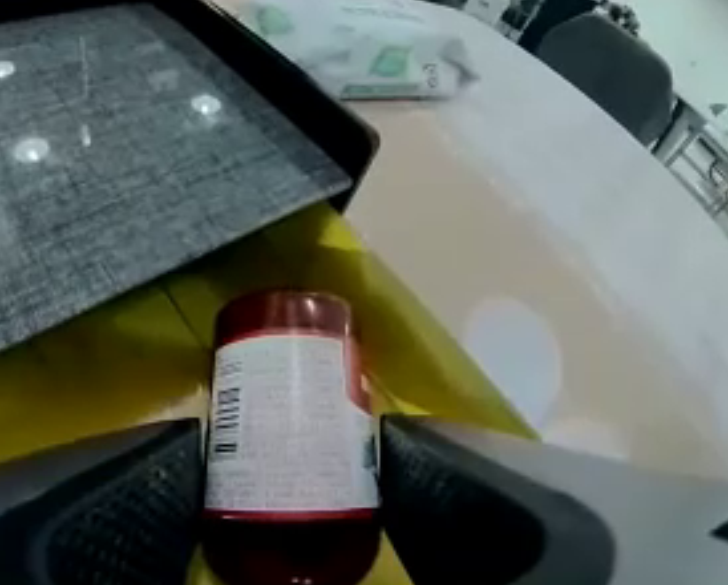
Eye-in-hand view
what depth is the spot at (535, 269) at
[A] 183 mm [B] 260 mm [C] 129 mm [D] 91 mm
[B] 260 mm

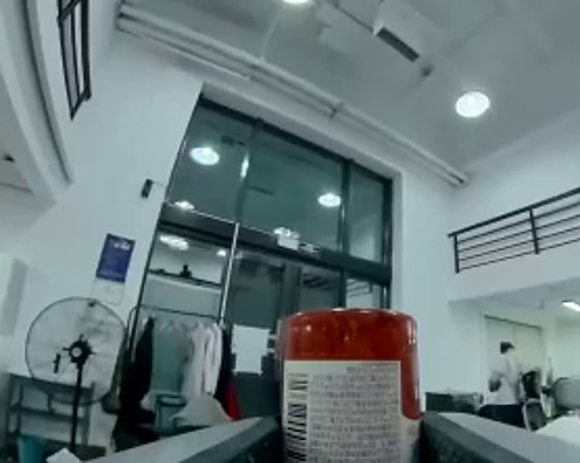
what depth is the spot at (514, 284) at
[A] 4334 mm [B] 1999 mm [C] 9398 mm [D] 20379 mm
[A] 4334 mm

